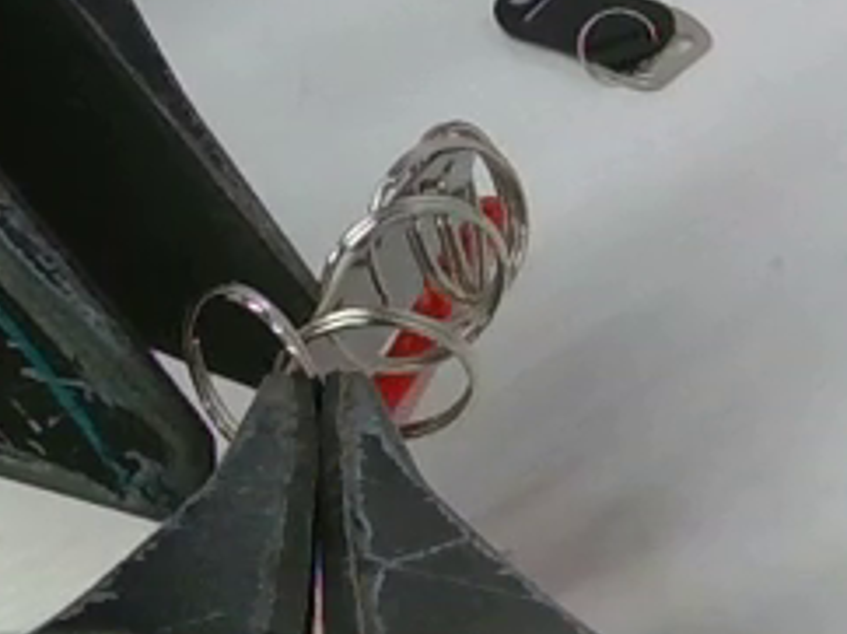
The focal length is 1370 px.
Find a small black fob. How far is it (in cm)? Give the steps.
Pixel: (596, 22)
Edge pixels: (494, 2), (697, 58)
Apparent size = √((697 − 494)² + (58 − 2)²) = 211 px
Physical size ≈ 5.3 cm
Depth = focal length × physical size ÷ apparent size = 1370 × 5.3 ÷ 211 = 34.4 cm
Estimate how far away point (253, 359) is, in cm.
18.5
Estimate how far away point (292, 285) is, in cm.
17.7
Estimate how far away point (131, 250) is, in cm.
18.7
